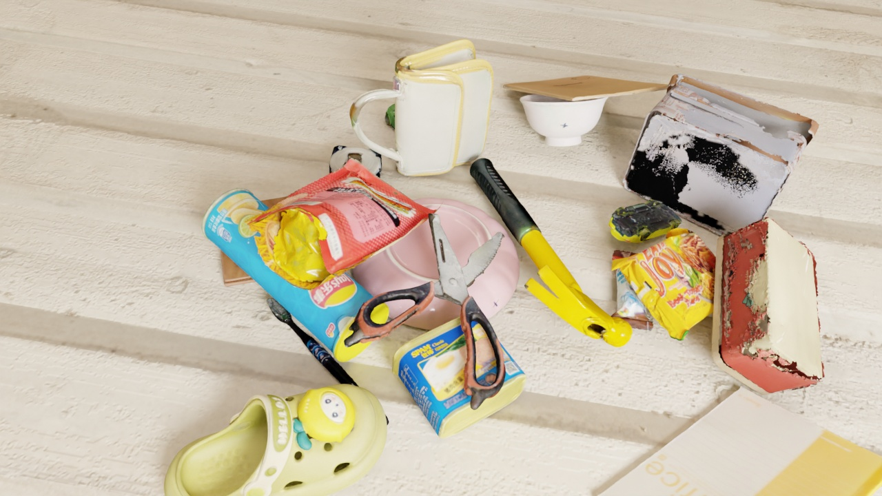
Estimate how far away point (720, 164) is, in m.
0.728
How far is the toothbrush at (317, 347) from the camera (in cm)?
62.5
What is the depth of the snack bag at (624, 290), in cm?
70.5
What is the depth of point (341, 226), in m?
0.611
